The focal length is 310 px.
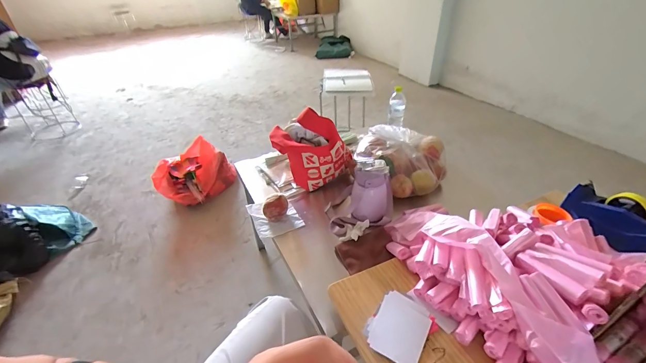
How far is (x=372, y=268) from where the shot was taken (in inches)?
28.24

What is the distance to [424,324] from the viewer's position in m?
0.593

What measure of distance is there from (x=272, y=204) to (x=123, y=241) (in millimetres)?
1274

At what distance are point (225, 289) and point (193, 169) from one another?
0.891 meters

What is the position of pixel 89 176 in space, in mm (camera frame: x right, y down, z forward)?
(-1735, -40, 2271)

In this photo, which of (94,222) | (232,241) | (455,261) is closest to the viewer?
(455,261)

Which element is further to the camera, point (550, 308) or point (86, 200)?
point (86, 200)

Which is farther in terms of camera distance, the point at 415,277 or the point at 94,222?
the point at 94,222

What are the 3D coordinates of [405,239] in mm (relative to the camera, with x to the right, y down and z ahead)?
(217, 152, 803)

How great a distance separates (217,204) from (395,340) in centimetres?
144.9

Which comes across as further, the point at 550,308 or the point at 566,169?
the point at 566,169

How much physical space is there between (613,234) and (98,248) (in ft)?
6.818

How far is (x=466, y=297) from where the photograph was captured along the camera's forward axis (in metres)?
0.576

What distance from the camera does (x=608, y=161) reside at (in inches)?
72.33

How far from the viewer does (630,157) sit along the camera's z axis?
1.830 metres

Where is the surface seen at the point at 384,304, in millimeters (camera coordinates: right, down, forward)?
(127, 255, 636)

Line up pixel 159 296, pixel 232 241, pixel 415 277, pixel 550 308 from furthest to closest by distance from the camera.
pixel 232 241 → pixel 159 296 → pixel 415 277 → pixel 550 308

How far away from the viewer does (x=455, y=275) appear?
2.001 ft

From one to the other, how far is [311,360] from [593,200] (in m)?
0.914

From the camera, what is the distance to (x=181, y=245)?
62.19 inches

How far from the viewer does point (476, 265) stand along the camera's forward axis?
0.600 meters

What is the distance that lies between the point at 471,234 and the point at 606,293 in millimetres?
226

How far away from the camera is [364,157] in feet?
3.316
